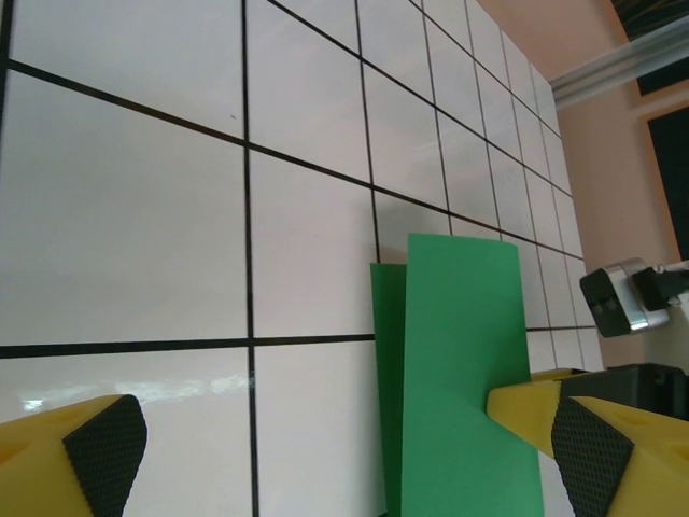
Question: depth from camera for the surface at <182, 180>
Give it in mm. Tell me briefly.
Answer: Roughly 189 mm.

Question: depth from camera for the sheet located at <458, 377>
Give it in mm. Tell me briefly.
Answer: Roughly 234 mm.

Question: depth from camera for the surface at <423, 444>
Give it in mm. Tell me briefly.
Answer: Roughly 223 mm.

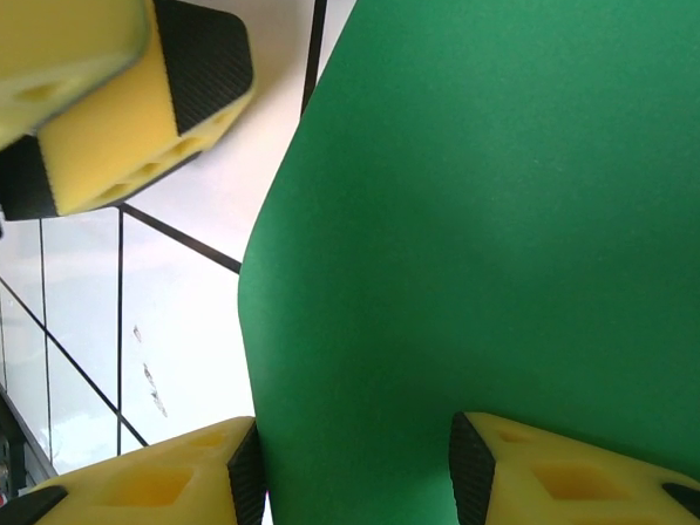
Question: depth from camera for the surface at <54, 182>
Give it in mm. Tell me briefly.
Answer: Roughly 113 mm.

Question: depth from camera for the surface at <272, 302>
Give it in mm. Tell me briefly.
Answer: Roughly 104 mm.

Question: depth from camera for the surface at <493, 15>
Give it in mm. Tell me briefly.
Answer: Roughly 77 mm.

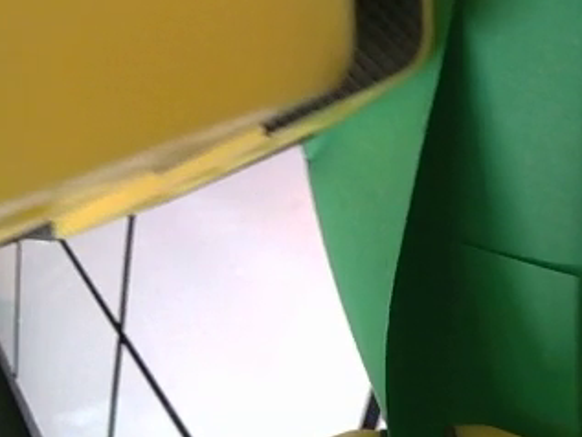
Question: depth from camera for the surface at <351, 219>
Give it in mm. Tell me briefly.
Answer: Roughly 103 mm.

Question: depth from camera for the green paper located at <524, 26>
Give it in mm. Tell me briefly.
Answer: Roughly 81 mm.

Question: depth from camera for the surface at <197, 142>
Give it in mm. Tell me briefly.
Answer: Roughly 56 mm.

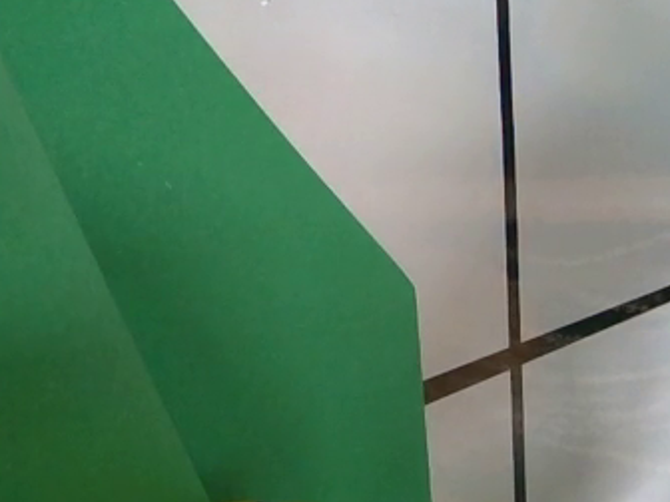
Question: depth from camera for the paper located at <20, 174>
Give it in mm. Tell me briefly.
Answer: Roughly 68 mm.

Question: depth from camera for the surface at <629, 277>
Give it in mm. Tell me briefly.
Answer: Roughly 179 mm.

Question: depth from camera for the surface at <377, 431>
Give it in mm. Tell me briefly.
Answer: Roughly 114 mm.

